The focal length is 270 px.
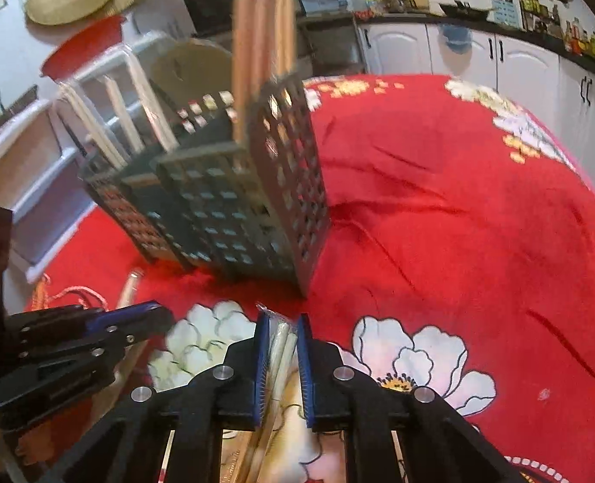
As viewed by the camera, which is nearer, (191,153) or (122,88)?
(191,153)

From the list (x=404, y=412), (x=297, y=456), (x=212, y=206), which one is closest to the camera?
(x=404, y=412)

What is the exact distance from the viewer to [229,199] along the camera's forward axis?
0.127 meters

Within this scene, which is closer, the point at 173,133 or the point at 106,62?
the point at 173,133

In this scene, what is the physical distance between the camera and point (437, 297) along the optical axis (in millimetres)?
138

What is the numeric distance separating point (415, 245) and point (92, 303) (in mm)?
307

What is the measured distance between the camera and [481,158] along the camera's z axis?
0.679ft

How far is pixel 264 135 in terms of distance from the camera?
104 millimetres

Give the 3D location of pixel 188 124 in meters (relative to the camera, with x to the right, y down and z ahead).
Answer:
(-0.084, -0.093, 0.180)

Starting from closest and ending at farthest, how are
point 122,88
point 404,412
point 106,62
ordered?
point 404,412 < point 106,62 < point 122,88

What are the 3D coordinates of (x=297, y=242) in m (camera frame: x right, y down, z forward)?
(0.000, 0.000, 0.148)

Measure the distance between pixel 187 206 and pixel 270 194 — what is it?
0.189 ft

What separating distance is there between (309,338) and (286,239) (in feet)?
0.183

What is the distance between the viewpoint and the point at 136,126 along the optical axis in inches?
7.53

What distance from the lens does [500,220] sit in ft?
0.501

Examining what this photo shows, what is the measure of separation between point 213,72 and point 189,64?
0.81 inches

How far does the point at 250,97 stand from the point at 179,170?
5.4 centimetres

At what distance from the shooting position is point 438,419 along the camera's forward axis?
0.053 meters

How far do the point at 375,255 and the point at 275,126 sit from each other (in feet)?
0.343

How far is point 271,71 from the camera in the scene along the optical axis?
9.9 cm

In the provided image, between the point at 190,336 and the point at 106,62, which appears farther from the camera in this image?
the point at 106,62

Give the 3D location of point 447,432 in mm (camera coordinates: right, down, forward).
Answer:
(42, 50, 48)

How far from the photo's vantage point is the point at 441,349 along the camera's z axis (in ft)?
0.390
